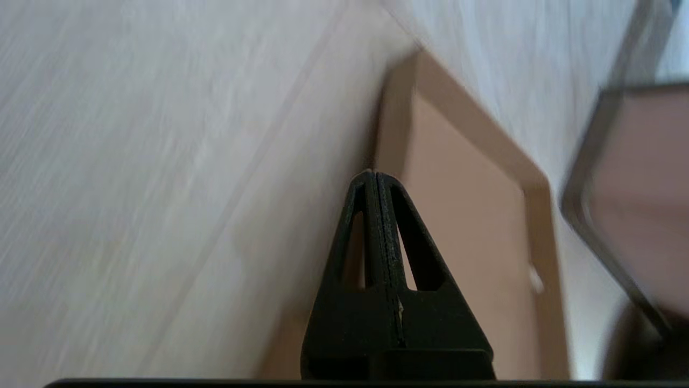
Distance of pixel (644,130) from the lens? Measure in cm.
54.7 centimetres

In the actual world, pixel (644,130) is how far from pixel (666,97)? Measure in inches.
2.7 inches

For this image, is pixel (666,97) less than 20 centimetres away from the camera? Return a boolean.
False

